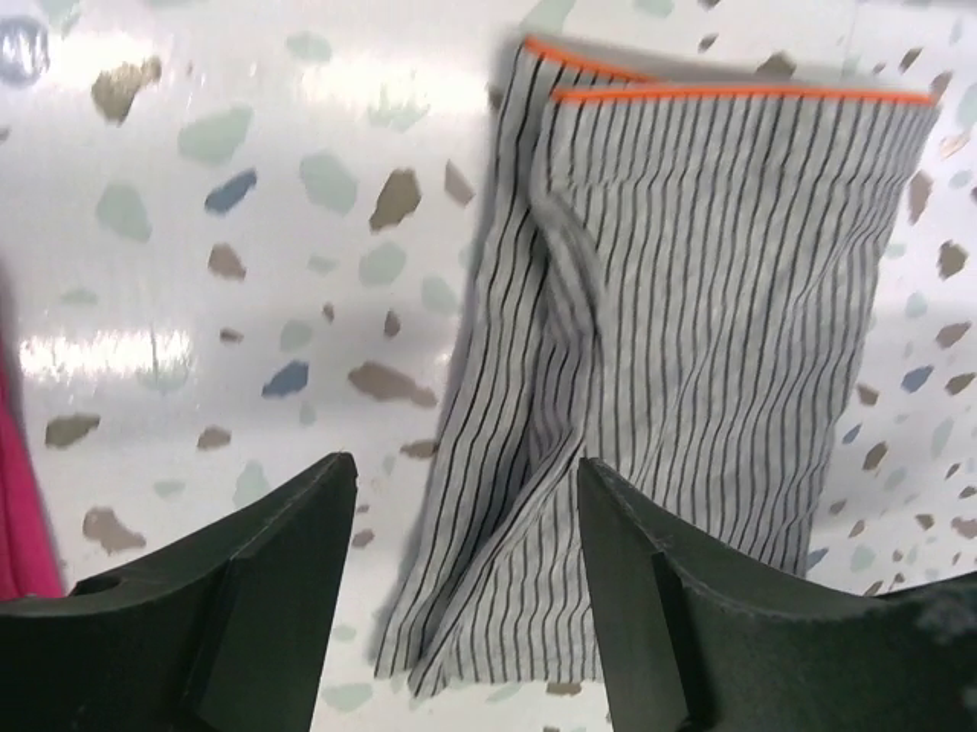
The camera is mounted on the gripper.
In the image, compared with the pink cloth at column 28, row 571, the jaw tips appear higher.
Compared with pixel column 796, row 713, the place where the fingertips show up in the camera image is higher.
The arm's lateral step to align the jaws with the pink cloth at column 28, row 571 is 13 centimeters to the left.
